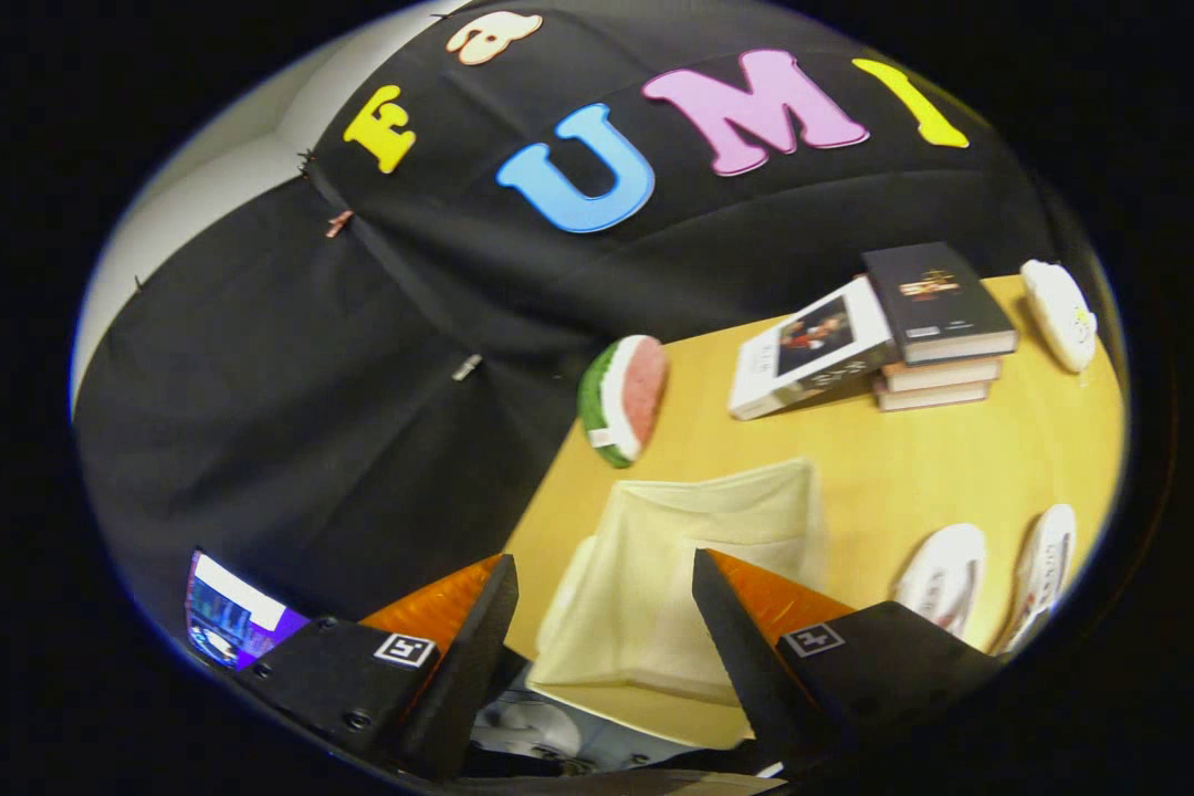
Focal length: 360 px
Input: Which is nearer in depth, the white-covered book @ x=809, y=348 or the watermelon slice toy @ x=625, y=398?
Output: Pretty sure it's the white-covered book.
Input: What does the watermelon slice toy @ x=625, y=398 measure across?
Output: Just about 13.7 centimeters.
